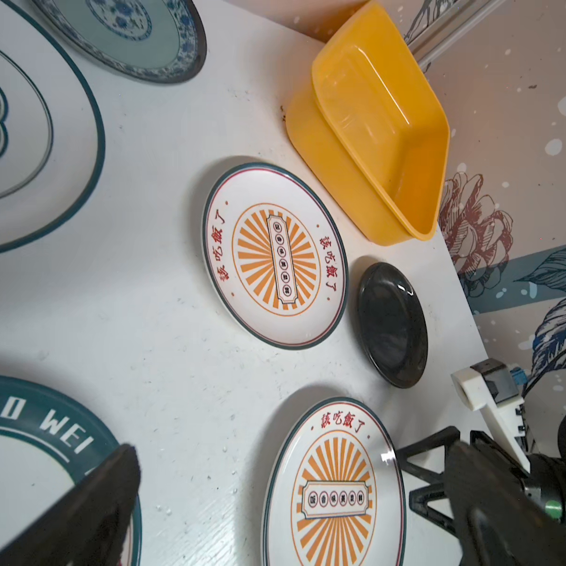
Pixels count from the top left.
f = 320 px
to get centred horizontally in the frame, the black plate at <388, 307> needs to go left.
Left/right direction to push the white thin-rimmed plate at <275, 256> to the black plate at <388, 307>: right.
